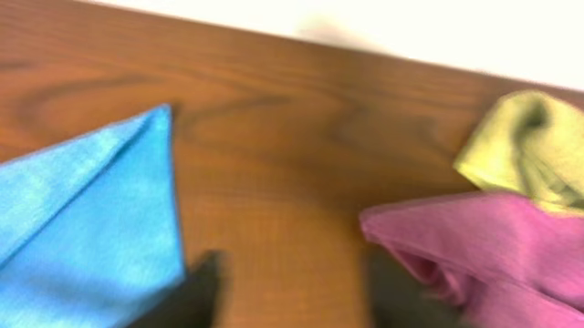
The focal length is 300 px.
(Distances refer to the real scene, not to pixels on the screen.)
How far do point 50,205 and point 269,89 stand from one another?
18.9cm

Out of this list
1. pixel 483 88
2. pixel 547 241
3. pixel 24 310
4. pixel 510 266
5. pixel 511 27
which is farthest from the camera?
pixel 483 88

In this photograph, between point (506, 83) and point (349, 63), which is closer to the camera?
point (349, 63)

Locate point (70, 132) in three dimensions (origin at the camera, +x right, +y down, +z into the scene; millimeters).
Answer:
(-165, -23, 221)

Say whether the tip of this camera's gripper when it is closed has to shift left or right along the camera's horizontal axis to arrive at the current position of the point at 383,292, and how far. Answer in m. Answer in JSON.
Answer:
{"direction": "right", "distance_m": 0.028}

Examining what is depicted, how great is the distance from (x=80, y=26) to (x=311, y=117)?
0.688 ft

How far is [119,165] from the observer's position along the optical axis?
22.4cm

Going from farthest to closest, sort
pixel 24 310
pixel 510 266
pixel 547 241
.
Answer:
pixel 547 241 > pixel 510 266 > pixel 24 310

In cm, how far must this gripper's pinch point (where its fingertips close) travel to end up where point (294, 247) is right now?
14.8

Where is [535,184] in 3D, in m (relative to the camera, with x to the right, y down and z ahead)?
(0.233, 0.021, 0.277)

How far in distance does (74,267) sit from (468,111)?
0.384 m

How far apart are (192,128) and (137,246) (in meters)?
0.099

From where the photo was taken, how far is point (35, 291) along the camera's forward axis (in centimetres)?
19.1

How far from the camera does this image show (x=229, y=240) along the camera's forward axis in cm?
22.8

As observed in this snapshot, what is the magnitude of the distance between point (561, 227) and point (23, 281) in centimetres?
43.2

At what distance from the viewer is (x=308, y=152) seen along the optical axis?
26.4 cm

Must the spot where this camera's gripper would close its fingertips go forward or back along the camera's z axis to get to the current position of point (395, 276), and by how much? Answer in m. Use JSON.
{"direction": "back", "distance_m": 0.018}

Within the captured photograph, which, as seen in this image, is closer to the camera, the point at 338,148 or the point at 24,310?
the point at 24,310

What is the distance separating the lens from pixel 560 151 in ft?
0.851

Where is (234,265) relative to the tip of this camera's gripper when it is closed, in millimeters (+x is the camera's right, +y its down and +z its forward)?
(-41, 43, 130)

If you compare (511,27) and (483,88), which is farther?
(483,88)

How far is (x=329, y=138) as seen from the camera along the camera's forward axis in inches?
10.73

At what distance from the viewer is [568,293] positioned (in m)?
0.242

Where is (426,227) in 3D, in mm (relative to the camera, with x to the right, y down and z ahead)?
(111, 52, 239)

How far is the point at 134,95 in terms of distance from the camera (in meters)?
0.241

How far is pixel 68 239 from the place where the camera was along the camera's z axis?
8.02 inches
